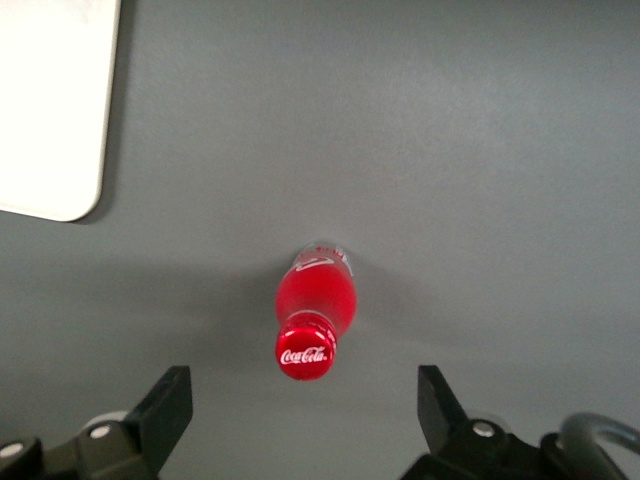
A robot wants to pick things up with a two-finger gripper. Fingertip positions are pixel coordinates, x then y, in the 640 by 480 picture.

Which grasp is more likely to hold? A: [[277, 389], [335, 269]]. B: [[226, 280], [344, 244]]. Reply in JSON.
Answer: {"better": "A", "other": "misses"}

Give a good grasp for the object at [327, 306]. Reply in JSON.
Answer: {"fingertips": [[265, 307], [356, 320]]}

